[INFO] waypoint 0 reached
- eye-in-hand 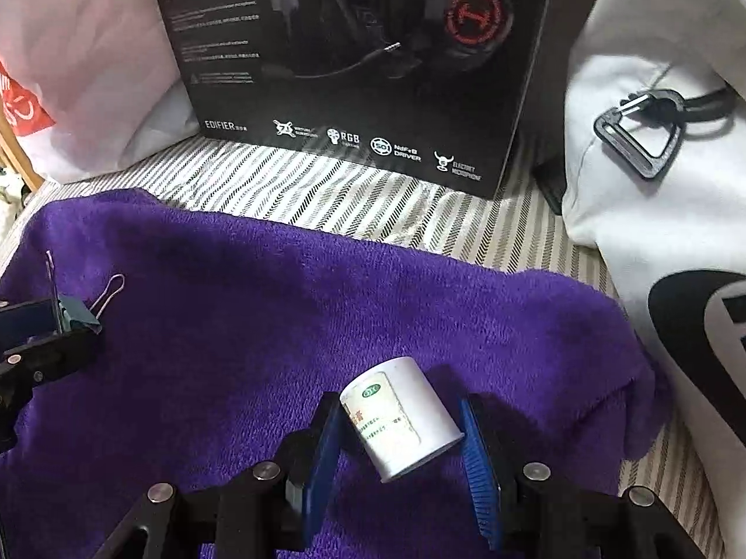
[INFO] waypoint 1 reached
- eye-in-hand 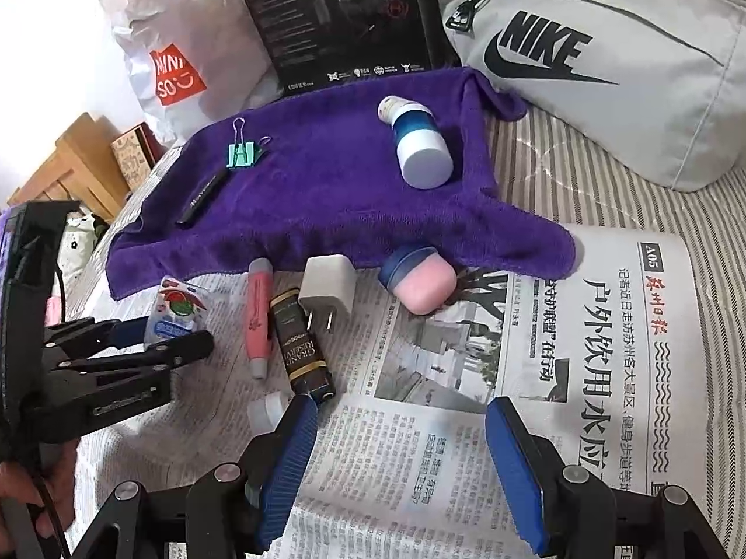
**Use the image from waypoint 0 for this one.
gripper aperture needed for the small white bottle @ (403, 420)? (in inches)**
~1.0 in

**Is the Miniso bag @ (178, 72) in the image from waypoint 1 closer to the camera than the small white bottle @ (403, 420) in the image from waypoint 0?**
No

